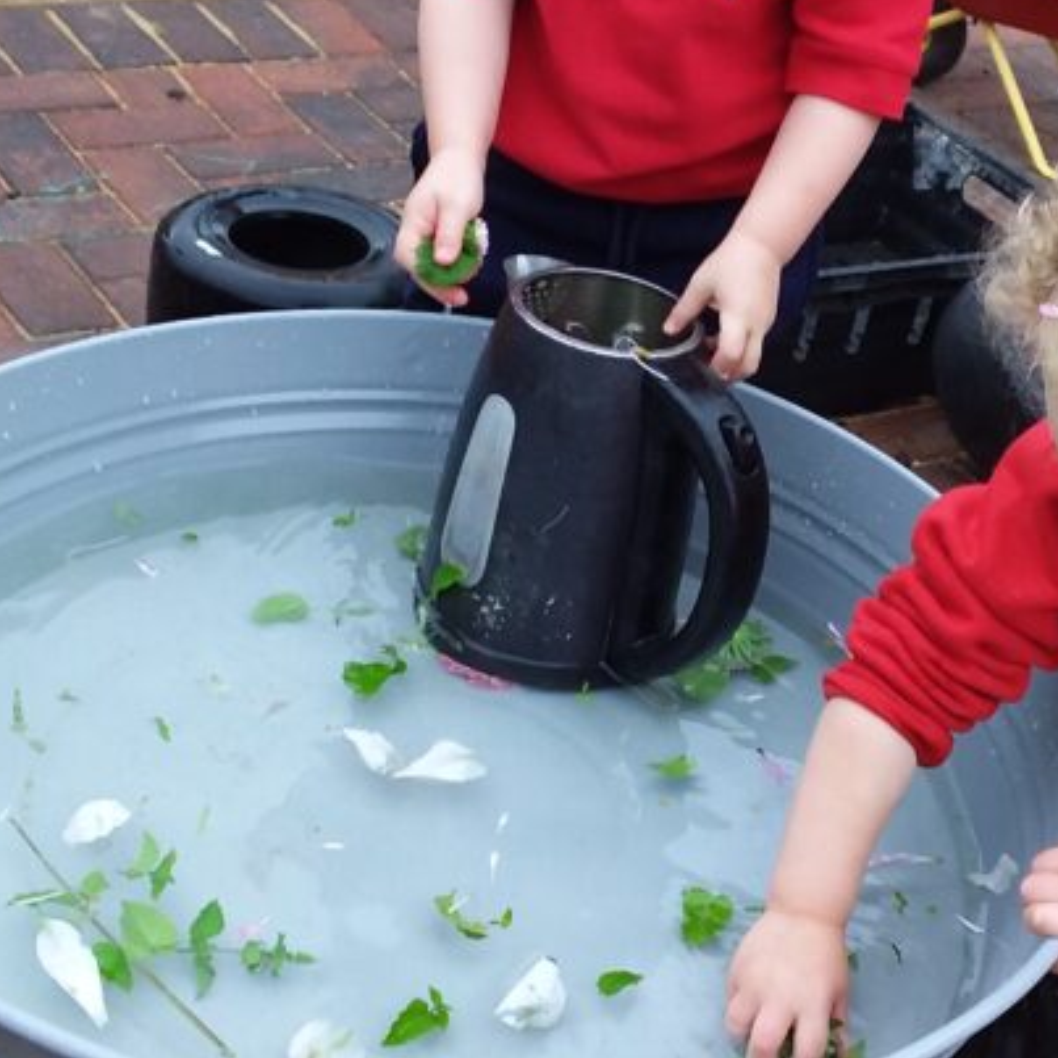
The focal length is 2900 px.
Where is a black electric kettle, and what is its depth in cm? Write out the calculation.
Position in the image: (592, 489)
Endpoints: (571, 683), (607, 274)
Span in pixels = sqrt((607 - 571)**2 + (683 - 274)**2) = 411 px
Real span ~ 21.0 cm
Distance = focal length * real span / span in pixels = 2900 * 21.0 / 411 = 148.2 cm
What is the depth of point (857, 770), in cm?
138.0
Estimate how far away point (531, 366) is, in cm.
145.4
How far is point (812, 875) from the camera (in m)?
1.354
